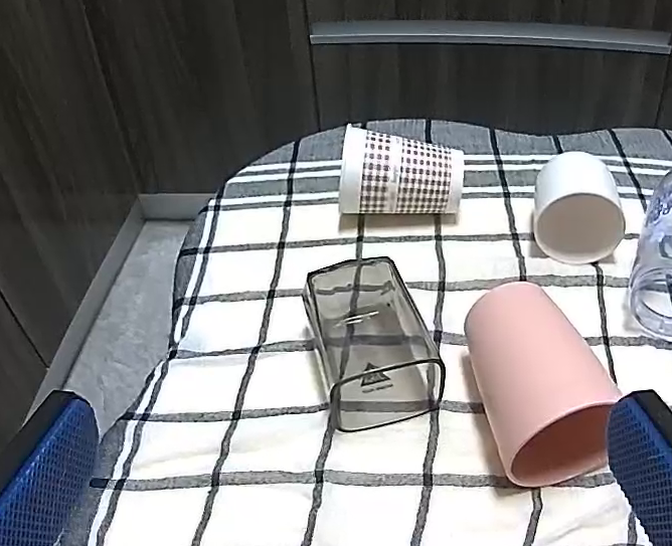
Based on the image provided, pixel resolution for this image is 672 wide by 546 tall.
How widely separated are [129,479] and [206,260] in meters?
0.192

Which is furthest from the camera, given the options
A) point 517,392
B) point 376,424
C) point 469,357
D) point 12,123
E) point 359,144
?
point 12,123

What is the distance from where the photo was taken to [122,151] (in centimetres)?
112.6

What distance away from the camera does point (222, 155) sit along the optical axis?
1.122m

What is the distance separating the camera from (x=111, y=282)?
113.3 centimetres

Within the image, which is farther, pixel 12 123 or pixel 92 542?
pixel 12 123

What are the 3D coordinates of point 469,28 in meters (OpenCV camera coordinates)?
(0.206, -0.376, 0.888)

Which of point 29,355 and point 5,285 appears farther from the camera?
point 29,355

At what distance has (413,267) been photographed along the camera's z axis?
0.459 m

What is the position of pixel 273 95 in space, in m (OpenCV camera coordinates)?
(-0.108, -0.301, 1.019)

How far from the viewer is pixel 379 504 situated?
32.8 centimetres

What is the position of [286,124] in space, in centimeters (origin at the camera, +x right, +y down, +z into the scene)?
(-8.8, -25.9, 105.7)

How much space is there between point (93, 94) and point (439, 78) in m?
0.595

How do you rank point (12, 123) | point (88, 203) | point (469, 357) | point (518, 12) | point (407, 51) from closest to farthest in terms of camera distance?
1. point (469, 357)
2. point (12, 123)
3. point (518, 12)
4. point (407, 51)
5. point (88, 203)

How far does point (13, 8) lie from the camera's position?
741mm

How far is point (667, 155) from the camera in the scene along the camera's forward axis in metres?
0.529

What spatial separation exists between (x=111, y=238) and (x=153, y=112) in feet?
0.824

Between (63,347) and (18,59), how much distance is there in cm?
46.8

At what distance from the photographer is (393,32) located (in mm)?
907

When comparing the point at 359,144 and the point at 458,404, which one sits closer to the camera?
the point at 458,404

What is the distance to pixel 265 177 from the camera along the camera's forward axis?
55.6 centimetres

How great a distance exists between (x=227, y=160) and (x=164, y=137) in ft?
0.424

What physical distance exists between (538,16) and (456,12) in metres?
0.130
